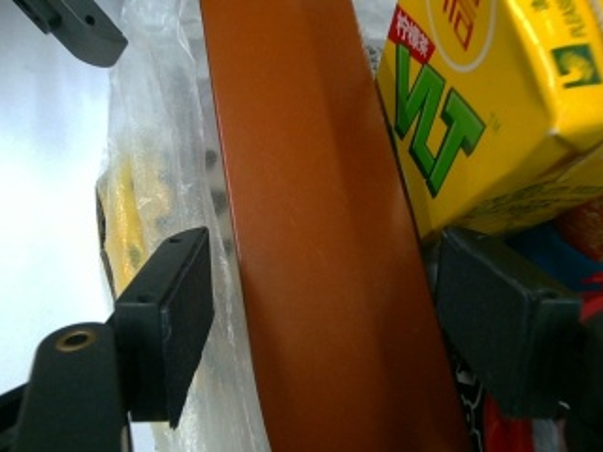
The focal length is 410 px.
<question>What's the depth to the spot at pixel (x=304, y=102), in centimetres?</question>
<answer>12.0</answer>
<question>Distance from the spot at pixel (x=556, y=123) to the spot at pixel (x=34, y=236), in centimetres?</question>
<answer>18.4</answer>
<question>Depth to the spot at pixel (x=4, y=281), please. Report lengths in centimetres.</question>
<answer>16.3</answer>
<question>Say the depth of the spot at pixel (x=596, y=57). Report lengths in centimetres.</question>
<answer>6.2</answer>
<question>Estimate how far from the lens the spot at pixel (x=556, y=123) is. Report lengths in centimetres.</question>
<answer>6.1</answer>
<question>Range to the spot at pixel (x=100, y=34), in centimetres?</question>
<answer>12.8</answer>
